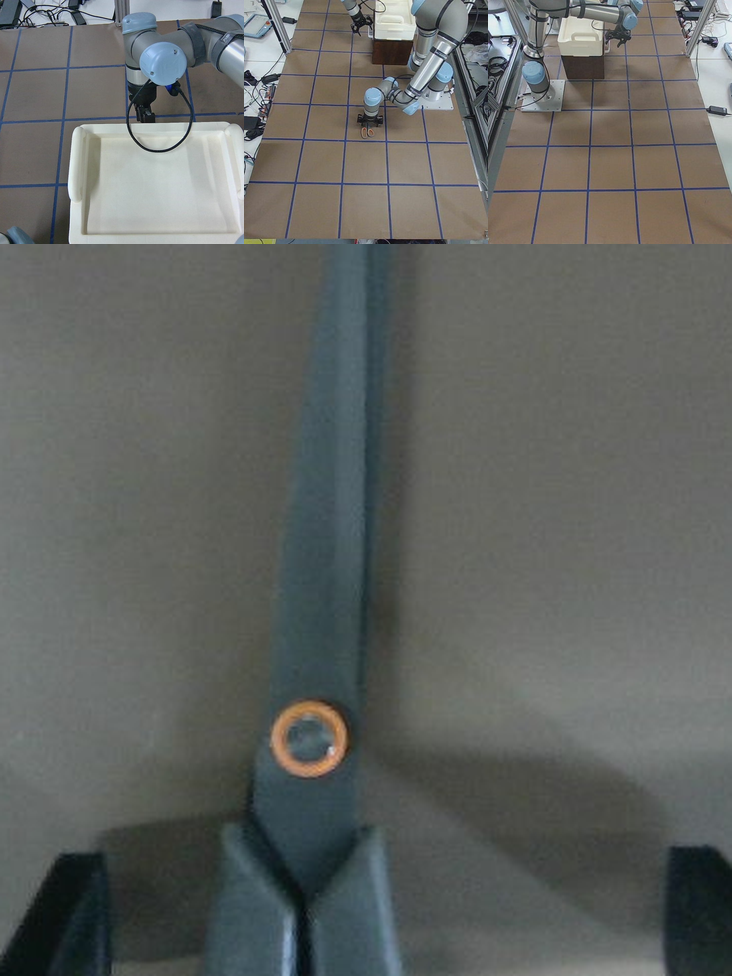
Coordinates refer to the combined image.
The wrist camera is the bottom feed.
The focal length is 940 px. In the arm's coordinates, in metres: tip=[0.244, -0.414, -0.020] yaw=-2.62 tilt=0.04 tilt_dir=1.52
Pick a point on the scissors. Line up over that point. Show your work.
Scissors: pixel (319, 660)
Where the gripper would land: (380, 876)
Gap right in the picture ~ -0.009 m
Gap up in the picture ~ 0.044 m
Picture right, in the arm's axes = (cos(yaw), sin(yaw)) = (cos(-2.62), sin(-2.62)) = (-0.867, -0.498)
Picture up, in the arm's axes = (-sin(yaw), cos(yaw)) = (0.498, -0.867)
Move = gap right * picture right + gap up * picture up = -0.009 * (-0.867, -0.498) + 0.044 * (0.498, -0.867) = (0.030, -0.034) m
Goal = tip + move = (0.244, -0.414) + (0.030, -0.034) = (0.274, -0.448) m
Length of the move = sqrt(0.030**2 + (-0.034)**2) = 0.045 m
Lined up before the move (within 0.02 m)? 0.045 >= 0.02, so no
